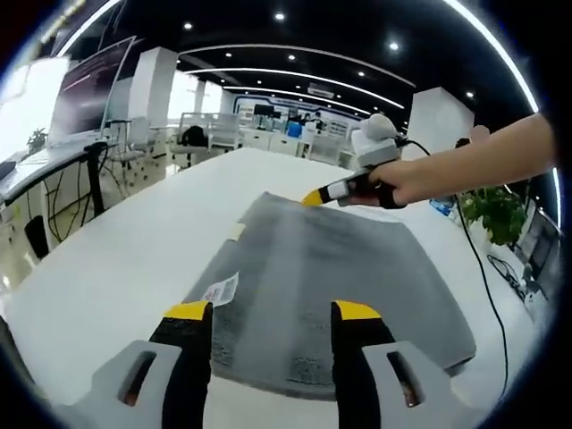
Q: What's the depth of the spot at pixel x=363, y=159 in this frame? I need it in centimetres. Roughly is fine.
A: 25 centimetres
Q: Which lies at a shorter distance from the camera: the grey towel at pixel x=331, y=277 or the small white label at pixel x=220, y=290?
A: the small white label
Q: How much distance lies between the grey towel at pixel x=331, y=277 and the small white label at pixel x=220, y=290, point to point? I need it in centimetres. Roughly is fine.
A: 13 centimetres
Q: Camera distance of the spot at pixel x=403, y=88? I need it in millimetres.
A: 3051 millimetres
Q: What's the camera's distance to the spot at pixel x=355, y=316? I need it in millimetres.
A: 86 millimetres
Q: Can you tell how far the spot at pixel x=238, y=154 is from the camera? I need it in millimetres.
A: 813 millimetres
